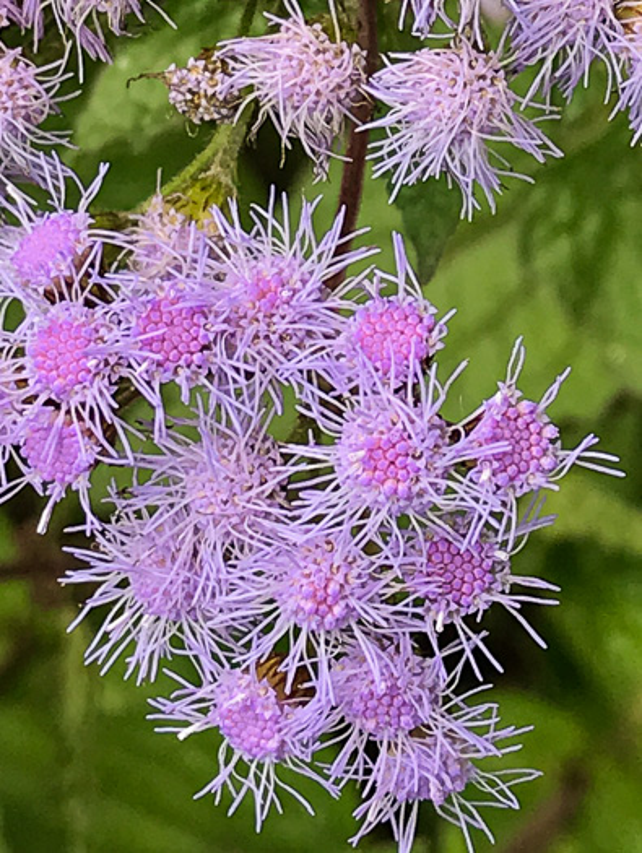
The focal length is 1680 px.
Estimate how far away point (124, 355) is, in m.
0.096
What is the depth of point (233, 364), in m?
0.096
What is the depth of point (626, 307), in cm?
13.1
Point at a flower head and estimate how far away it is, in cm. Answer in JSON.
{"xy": [278, 291], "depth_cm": 9.8}
